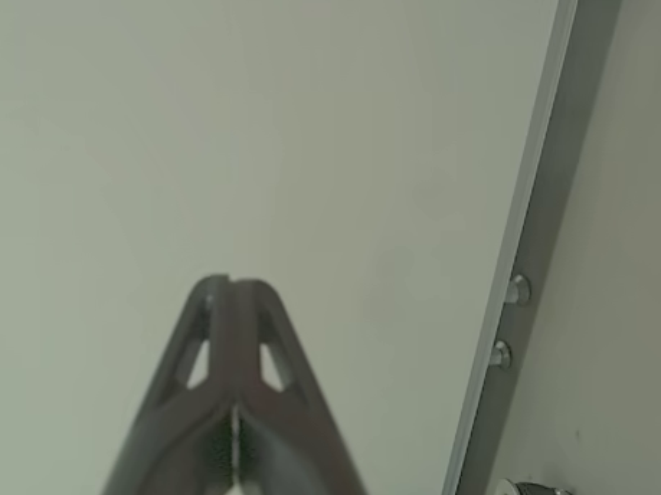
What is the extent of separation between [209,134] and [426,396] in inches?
17.37

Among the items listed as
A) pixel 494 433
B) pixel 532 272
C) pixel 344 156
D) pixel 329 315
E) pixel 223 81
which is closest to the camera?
pixel 223 81

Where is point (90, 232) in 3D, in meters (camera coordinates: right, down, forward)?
(-0.240, -0.015, 0.680)

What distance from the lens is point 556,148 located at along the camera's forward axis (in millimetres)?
854

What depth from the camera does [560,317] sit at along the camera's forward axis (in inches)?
33.85

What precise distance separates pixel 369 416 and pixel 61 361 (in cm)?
38.4

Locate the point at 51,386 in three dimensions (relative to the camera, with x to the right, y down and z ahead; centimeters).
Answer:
(-30.9, 15.6, 74.9)

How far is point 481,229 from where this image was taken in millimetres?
807

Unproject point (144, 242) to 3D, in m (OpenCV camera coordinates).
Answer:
(-0.189, -0.005, 0.704)

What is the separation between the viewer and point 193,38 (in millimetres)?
625

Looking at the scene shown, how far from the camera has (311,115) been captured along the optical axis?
692mm

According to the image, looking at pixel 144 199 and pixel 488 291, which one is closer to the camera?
pixel 144 199

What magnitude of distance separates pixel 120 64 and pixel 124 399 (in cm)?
38.2

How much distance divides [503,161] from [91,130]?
0.423 meters

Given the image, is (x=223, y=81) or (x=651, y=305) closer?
(x=223, y=81)

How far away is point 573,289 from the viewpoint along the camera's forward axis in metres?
0.837

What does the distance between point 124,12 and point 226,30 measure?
3.66 inches

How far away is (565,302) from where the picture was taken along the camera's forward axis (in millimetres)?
854

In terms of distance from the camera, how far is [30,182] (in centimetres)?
64.0

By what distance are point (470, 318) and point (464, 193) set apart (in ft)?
0.542

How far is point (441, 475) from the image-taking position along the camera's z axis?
0.982 meters

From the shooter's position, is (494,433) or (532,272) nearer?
(532,272)

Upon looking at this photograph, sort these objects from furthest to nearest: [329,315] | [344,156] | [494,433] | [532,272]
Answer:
[494,433], [532,272], [329,315], [344,156]
